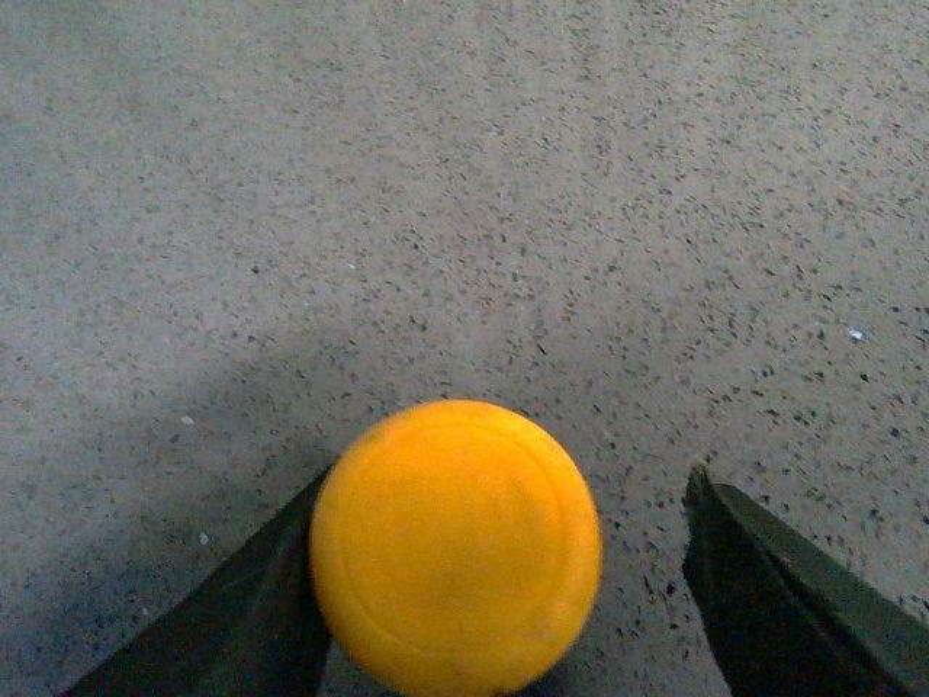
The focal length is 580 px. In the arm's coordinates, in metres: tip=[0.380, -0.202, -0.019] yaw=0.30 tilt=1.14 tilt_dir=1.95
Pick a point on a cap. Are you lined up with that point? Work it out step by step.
Cap: pixel (455, 543)
Where the gripper would land if lowered straight down: (514, 479)
Error right in the image: about -0.007 m
Error up in the image: about -0.019 m
Image right, in the arm's axes = (cos(yaw), sin(yaw)) = (cos(0.30), sin(0.30)) = (0.955, 0.296)
Image up, in the arm's axes = (-sin(yaw), cos(yaw)) = (-0.296, 0.955)
Move = error right * image right + error up * image up = -0.007 * (0.955, 0.296) + (-0.019) * (-0.296, 0.955) = (-0.001, -0.020) m
New position = tip + move = (0.380, -0.202) + (-0.001, -0.020) = (0.379, -0.222) m
Length of the move = sqrt((-0.001)^2 + (-0.020)^2) = 0.02002 m
Lined up (within 0.02 m)? 0.02002 >= 0.02, so no
